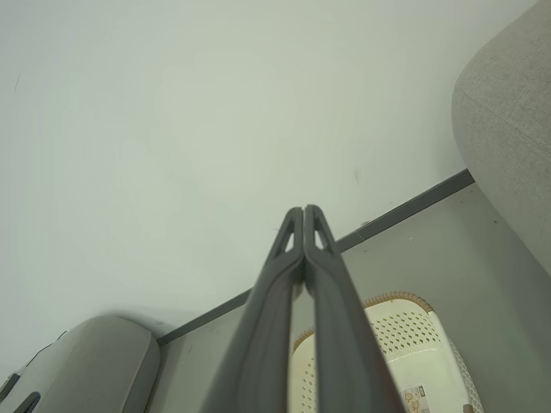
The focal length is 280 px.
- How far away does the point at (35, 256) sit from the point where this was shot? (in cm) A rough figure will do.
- Depth: 93 cm.
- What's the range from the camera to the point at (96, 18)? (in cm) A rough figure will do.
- 47 cm from the camera.
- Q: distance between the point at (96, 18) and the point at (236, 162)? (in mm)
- Around 340 mm.
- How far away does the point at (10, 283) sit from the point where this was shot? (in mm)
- About 1055 mm from the camera.
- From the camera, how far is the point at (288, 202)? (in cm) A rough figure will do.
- Somewhere near 69 cm.
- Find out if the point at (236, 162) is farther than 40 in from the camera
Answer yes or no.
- No.
